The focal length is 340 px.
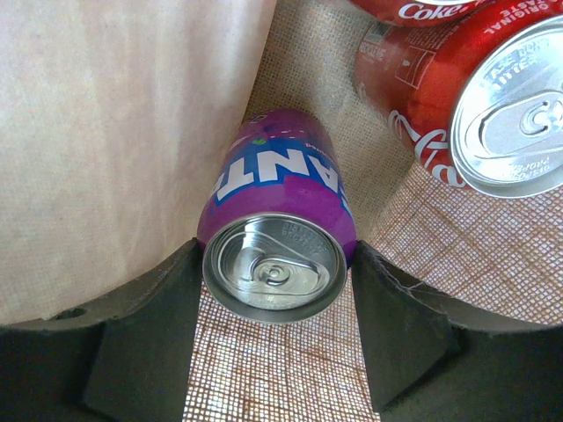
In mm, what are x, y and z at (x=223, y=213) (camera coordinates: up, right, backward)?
(0, -20, -121)

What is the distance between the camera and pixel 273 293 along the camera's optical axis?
0.428 feet

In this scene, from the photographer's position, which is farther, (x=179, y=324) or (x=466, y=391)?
(x=179, y=324)

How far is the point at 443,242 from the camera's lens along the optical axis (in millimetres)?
191

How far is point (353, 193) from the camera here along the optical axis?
234mm

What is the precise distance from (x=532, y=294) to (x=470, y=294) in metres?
0.03

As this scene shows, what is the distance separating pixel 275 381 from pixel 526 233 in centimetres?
13.1

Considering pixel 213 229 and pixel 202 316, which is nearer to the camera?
pixel 213 229

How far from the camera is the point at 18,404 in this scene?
47 mm

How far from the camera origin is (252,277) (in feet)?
0.42

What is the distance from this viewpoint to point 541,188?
11.1cm

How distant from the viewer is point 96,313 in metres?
0.07

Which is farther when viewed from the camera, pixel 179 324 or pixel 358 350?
pixel 358 350

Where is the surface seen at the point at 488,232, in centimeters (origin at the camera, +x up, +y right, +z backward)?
(-1.0, 10.4, -17.1)

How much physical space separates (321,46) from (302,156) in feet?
0.27

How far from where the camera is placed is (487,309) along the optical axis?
0.525 ft

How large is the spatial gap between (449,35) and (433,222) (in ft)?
0.39

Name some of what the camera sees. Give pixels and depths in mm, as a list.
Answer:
- purple can (277, 229): 117 mm
